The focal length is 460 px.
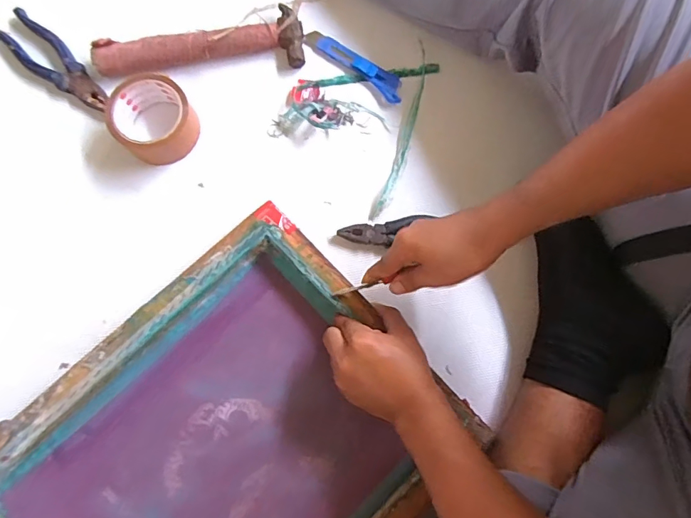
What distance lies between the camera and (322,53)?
595mm

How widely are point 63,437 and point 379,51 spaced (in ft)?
1.956

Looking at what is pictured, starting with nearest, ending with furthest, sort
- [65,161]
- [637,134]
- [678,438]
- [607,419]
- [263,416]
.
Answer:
[637,134]
[678,438]
[607,419]
[263,416]
[65,161]

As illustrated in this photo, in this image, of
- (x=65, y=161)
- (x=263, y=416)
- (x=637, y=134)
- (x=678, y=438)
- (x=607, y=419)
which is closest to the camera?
(x=637, y=134)

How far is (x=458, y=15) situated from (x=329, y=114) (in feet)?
0.638

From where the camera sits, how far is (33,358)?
547mm

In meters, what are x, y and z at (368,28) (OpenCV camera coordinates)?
(0.031, -0.308, 0.605)

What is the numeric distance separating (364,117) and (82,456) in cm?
50.1

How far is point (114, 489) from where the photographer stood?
0.502 metres

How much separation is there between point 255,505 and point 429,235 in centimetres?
33.8

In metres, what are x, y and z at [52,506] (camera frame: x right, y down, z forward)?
(-0.305, 0.257, 0.496)

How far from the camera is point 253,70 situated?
0.590 meters

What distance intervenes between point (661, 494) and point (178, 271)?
0.530m

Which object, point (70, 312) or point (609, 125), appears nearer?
point (609, 125)

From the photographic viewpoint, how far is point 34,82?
22.83 inches

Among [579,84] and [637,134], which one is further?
[579,84]

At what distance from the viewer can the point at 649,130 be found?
1.044 ft

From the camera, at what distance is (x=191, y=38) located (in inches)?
22.60

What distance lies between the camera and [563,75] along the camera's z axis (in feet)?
1.540

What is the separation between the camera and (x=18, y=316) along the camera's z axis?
1.865 feet

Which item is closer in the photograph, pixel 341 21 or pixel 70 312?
pixel 70 312

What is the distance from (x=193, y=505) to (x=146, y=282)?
0.249 metres

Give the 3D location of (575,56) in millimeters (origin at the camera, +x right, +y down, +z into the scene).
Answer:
(234, -206, 457)
